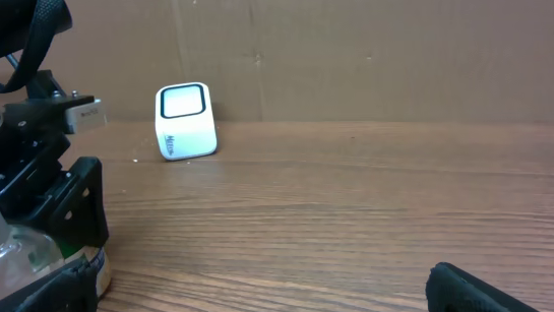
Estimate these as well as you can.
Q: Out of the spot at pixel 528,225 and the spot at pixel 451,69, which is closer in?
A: the spot at pixel 528,225
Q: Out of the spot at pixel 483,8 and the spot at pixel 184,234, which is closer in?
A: the spot at pixel 184,234
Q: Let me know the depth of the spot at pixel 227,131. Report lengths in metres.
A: approx. 0.609 meters
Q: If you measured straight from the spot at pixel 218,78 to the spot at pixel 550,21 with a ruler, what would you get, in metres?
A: approx. 0.528 meters
